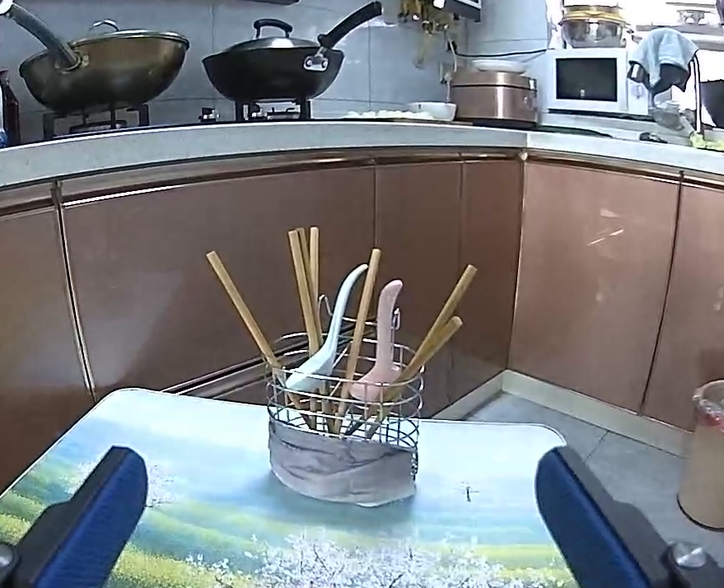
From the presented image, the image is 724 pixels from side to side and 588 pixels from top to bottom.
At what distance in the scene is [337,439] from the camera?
0.430 m

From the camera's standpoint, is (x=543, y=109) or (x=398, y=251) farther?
(x=543, y=109)

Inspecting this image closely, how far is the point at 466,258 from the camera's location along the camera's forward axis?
1.207m

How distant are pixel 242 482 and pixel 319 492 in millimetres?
94

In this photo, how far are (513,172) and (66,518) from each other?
135.3 centimetres

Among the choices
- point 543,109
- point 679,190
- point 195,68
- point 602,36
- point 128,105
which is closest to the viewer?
point 128,105

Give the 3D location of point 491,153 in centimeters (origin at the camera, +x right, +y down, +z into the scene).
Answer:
(32.3, -34.9, 119.8)

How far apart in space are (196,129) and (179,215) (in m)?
0.122

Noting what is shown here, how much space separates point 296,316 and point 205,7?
0.892 m

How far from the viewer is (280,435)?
45.2cm

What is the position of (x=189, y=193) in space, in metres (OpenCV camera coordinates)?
(-0.241, -0.143, 0.672)

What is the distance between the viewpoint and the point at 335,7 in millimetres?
1435

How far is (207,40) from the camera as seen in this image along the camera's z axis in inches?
46.11

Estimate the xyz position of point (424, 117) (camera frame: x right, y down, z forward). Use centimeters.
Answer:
(20.3, -56.5, 154.4)

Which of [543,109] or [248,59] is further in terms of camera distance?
[543,109]

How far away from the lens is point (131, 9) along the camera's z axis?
3.291ft

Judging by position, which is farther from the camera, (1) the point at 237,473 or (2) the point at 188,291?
(2) the point at 188,291

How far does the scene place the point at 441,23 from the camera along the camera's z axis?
5.622 feet

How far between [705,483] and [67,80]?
58.81 inches

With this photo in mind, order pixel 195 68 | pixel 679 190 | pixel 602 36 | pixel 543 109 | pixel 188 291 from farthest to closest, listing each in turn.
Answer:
pixel 543 109 → pixel 602 36 → pixel 195 68 → pixel 679 190 → pixel 188 291

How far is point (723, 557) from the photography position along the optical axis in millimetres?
789

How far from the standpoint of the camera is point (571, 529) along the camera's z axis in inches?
3.31
